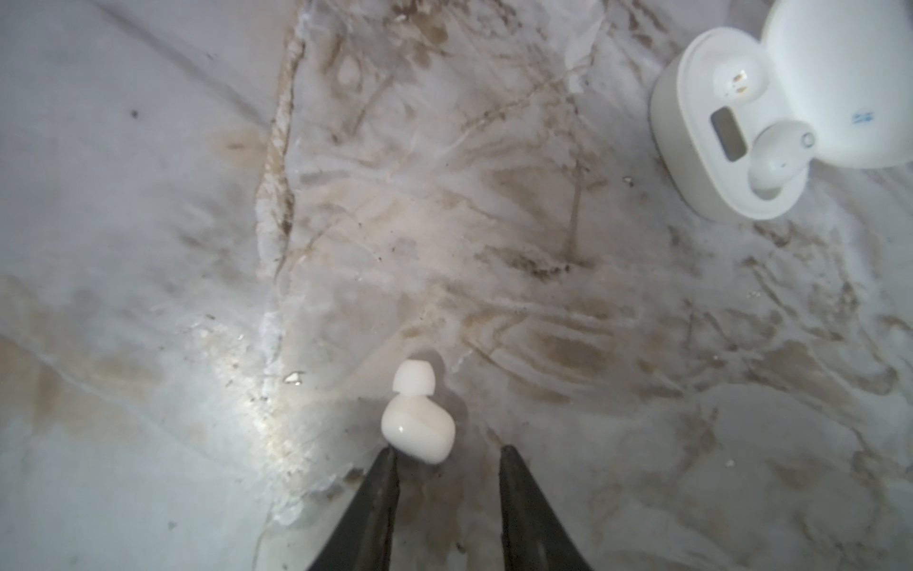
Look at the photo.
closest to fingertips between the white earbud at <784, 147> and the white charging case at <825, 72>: the white earbud
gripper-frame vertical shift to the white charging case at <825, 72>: up: 3.9 inches
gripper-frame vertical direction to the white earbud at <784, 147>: up
